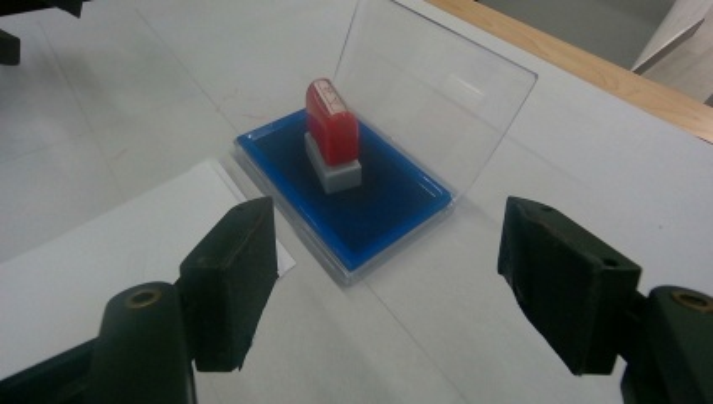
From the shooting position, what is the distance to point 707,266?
0.717 ft

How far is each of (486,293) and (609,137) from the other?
19.2cm

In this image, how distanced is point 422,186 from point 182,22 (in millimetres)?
342

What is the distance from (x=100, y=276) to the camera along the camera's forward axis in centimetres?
19.8

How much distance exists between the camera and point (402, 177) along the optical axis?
0.779 feet

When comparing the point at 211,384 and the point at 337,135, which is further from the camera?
the point at 337,135

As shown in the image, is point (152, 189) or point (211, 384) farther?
point (152, 189)

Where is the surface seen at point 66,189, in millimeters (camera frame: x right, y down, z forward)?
(-197, -9, 247)

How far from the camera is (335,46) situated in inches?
14.89

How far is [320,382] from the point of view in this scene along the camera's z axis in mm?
173

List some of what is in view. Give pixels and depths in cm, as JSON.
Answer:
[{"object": "red stamp", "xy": [333, 132], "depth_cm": 19.9}, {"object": "blue box", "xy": [379, 221], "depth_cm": 21.5}]

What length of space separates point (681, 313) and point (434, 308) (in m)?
0.143

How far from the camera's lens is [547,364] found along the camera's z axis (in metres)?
0.181

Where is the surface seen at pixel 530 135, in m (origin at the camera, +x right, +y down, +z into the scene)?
(0.141, -0.054, 0.293)

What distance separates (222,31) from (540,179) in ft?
1.137

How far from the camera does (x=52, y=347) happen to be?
175 mm

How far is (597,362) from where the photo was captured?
7.2 cm

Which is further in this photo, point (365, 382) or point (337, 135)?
point (337, 135)
